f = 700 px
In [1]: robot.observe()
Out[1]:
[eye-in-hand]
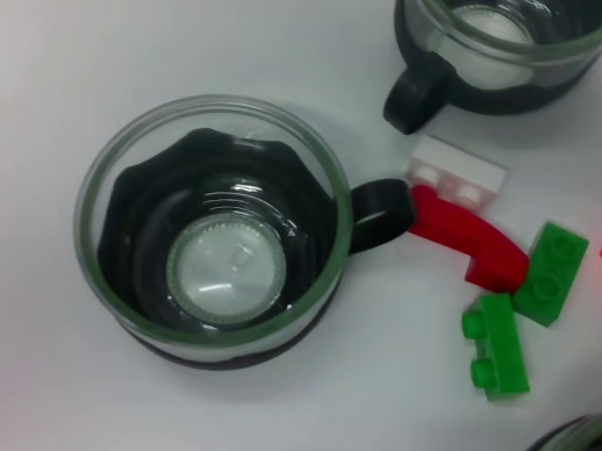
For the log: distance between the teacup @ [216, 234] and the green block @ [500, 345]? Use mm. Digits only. 101
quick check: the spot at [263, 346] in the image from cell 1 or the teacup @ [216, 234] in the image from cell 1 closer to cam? spot at [263, 346] in the image from cell 1
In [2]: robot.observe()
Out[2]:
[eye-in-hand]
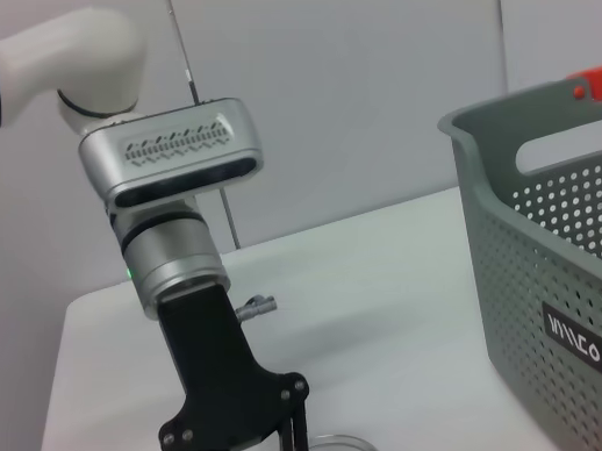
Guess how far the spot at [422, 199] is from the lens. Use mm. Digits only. 927
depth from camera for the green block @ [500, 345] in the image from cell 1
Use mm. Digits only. 224
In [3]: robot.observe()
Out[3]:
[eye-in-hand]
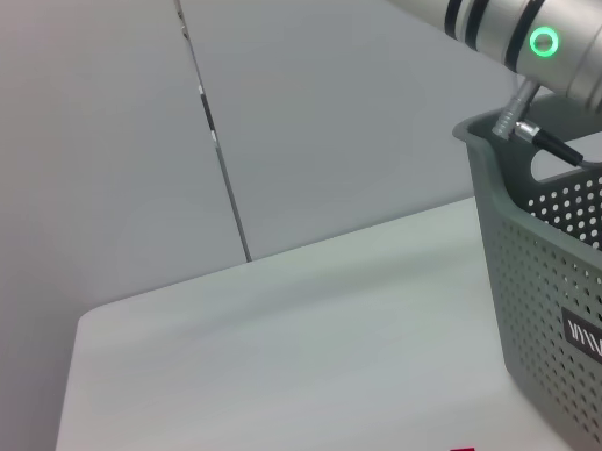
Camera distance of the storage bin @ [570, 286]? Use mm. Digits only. 380
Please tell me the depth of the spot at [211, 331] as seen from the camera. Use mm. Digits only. 750
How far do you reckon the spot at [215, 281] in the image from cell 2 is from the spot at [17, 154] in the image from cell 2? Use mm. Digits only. 486
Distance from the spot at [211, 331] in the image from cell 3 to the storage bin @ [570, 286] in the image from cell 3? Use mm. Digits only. 450
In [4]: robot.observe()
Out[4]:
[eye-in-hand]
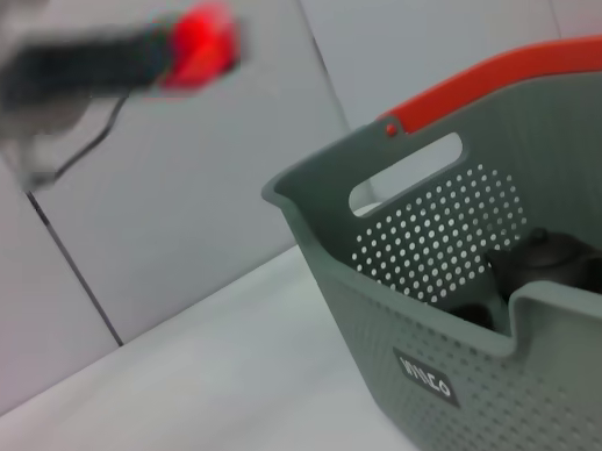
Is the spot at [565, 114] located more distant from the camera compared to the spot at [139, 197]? No
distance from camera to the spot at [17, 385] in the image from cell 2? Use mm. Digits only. 925
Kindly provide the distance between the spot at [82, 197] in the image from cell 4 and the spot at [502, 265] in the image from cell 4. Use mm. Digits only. 500
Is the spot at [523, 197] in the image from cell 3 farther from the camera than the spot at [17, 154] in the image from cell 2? No
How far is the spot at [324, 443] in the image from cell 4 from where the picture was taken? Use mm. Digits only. 547
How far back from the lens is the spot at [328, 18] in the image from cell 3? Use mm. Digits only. 834
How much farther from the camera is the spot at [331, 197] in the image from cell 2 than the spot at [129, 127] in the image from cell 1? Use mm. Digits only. 714
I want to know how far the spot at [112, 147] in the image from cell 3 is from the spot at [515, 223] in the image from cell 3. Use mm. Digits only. 563
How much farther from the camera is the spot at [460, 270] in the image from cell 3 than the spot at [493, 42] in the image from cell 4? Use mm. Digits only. 111
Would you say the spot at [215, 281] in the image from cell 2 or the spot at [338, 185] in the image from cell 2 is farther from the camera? spot at [338, 185] in the image from cell 2
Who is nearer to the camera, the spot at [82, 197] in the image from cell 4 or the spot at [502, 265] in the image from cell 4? spot at [502, 265] in the image from cell 4
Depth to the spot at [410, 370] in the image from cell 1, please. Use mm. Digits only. 231
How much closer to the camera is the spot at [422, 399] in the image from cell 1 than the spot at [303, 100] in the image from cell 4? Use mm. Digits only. 677
